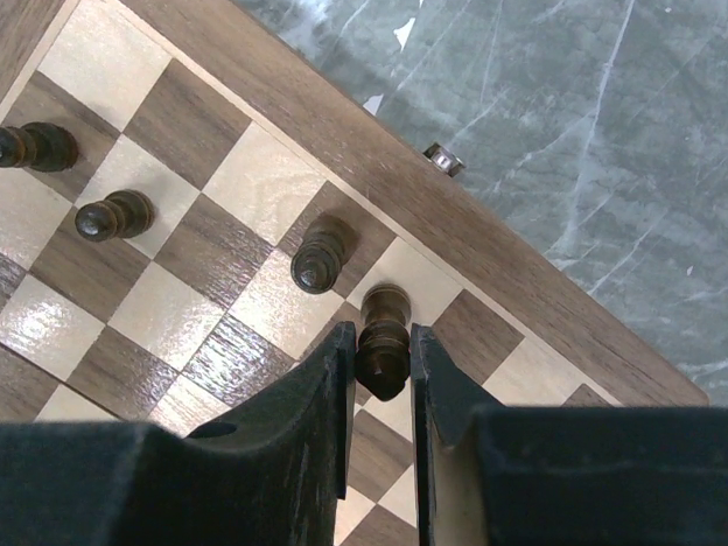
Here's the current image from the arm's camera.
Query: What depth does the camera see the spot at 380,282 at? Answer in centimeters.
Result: 18.1
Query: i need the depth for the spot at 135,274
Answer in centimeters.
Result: 18.2
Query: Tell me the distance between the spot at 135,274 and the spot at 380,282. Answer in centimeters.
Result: 8.5
